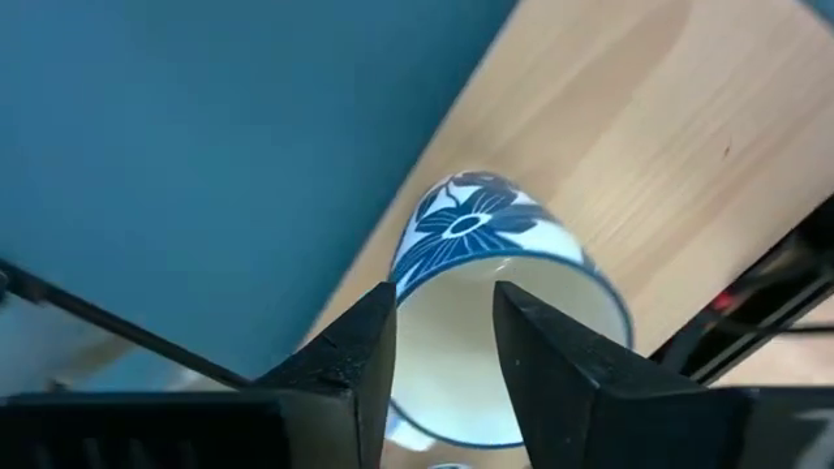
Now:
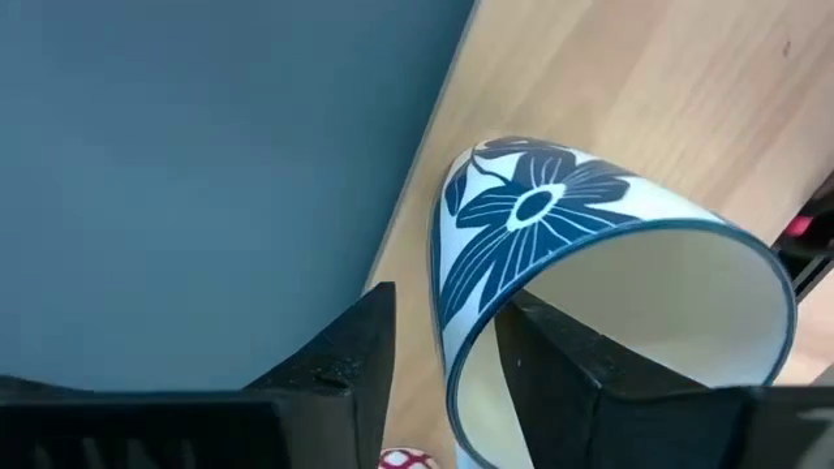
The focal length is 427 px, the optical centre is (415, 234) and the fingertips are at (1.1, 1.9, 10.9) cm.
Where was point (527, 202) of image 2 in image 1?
[462, 222]
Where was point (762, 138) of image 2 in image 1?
[700, 219]
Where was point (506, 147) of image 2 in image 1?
[474, 180]
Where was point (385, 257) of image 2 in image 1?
[365, 253]
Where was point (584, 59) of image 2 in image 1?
[558, 123]
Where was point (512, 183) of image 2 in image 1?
[461, 206]
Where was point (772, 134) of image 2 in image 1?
[708, 218]
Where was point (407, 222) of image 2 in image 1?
[388, 228]
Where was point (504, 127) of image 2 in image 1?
[484, 163]
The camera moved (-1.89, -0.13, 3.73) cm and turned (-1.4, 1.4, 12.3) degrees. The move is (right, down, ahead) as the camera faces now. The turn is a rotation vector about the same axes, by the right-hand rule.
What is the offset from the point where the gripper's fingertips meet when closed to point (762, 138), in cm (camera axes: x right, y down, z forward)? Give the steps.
Same point in image 1: (700, 219)
Lens distortion: small
Without the rotation = (700, 219) rotated by (1.4, -1.4, -12.3) degrees = (675, 150)
Parallax in x = 675 - 762 = -87 px
Pixels from centre = 675 - 415 = 260 px
Depth = (focal length × move right - pixels from centre × move ahead) / parallax = (427 × (-1.89) - 260 × 3.73) / (-87) = (-807.03 - 969.8) / (-87) = -1776.83 / (-87) = 20.4 cm
Right of the camera ≈ 16.9 cm
Down from the camera ≈ -4.7 cm
From the fingertips = (right, down, depth) - fingertips = (16.9, -4.7, 20.4) - (1.1, 1.9, 10.9) = (15.8, -6.6, 9.5) cm
Between the fingers? no
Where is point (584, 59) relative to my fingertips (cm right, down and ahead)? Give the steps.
Same point in image 1: (558, 123)
Lens distortion: small
Without the rotation = (558, 123) rotated by (1.4, -1.4, -12.3) degrees = (520, 86)
Parallax in x = 520 - 584 = -64 px
Pixels from centre = 520 - 415 = 105 px
Depth = (focal length × move right - pixels from centre × move ahead) / parallax = (427 × (-1.89) - 105 × 3.73) / (-64) = (-807.03 - 391.65) / (-64) = -1198.68 / (-64) = 18.7 cm
Right of the camera = (x - centre x) × depth / focal length = (584 - 415) × 18.7 / 427 = 7.4 cm
Down from the camera = (y - centre y) × depth / focal length = (59 - 234) × 18.7 / 427 = -7.7 cm
From the fingertips = (right, down, depth) - fingertips = (7.4, -7.7, 18.7) - (1.1, 1.9, 10.9) = (6.3, -9.6, 7.8) cm
Between the fingers? no
